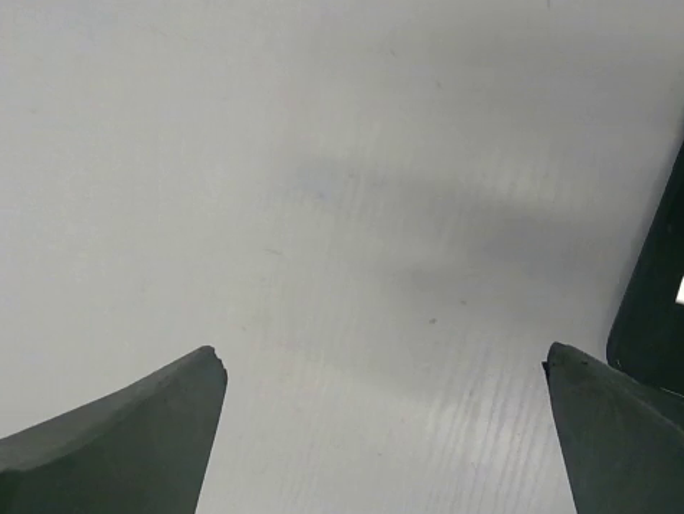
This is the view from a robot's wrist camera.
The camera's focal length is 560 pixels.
(1) How far does the camera sit from pixel 90,189? Round it.
Solution: about 32 centimeters
(2) Pixel 131,357 is less than 20 centimeters from camera, true? Answer yes or no.
Solution: no
(3) Distance of pixel 261,402 from the lens? Round it.
Solution: about 29 centimeters
(4) Would you say pixel 342,261 sits under 10 centimeters away from the camera? Answer yes or no.
Solution: no
(5) How far from the camera would you say pixel 422,408 is? Round it.
Solution: about 25 centimeters
(6) How far does the camera sit from pixel 229,219? Round it.
Solution: about 29 centimeters
